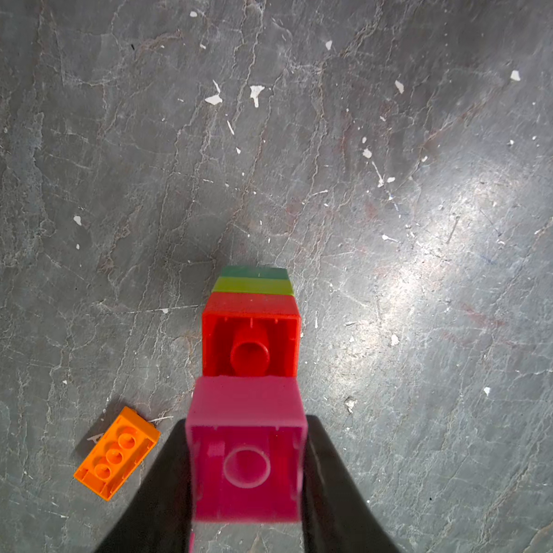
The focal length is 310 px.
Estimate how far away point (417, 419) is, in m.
0.212
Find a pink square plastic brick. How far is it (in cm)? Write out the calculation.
Location: (246, 419)
Edges: (190, 449), (303, 449)
Size in the image = 303 − 190 = 113 px
Real size ≈ 2.8 cm
Depth = focal length × real size ÷ size in the image = 310 × 2.8 ÷ 113 = 7.7 cm
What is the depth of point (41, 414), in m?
0.231
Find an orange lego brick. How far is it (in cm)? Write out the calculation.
Location: (126, 442)
Edges: (98, 440), (135, 468)
Size in the image = √((135 − 98)² + (468 − 440)²) = 46 px
Real size ≈ 3.3 cm
Depth = focal length × real size ÷ size in the image = 310 × 3.3 ÷ 46 = 22.2 cm
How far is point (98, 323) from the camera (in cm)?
21.2
